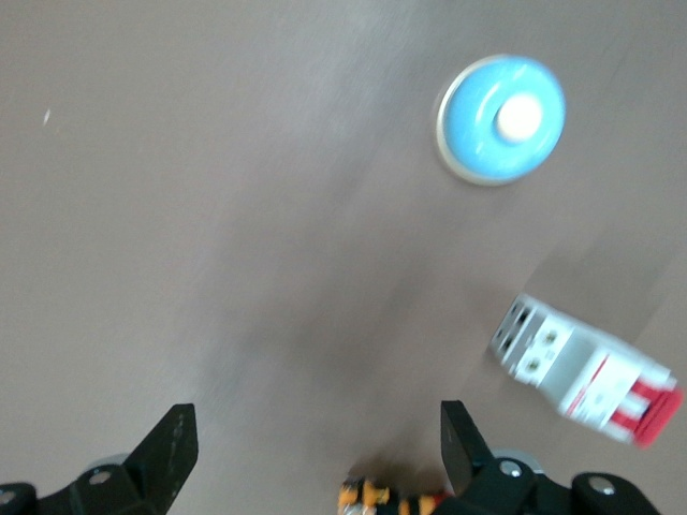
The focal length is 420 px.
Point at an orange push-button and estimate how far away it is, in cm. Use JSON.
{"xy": [386, 498], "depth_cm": 26.7}
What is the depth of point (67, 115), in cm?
23.0
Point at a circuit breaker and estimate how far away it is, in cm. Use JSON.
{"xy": [584, 370], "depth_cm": 20.0}
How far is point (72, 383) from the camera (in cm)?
26.8
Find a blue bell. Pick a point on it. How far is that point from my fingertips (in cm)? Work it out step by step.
Where the fingertips would meet: at (318, 410), depth ≈ 16.4 cm
Blue bell: at (500, 117), depth ≈ 19.4 cm
Forward = object depth - fingertip depth = 19.4 - 16.4 = 3.0 cm
Right of the fingertips ≈ 8.4 cm
Down from the fingertips ≈ -12.6 cm
Straight-line distance = sqrt(forward^2 + right^2 + down^2) = sqrt(3.0^2 + 8.4^2 + (-12.6)^2) = 15.4 cm
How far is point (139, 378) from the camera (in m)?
0.27
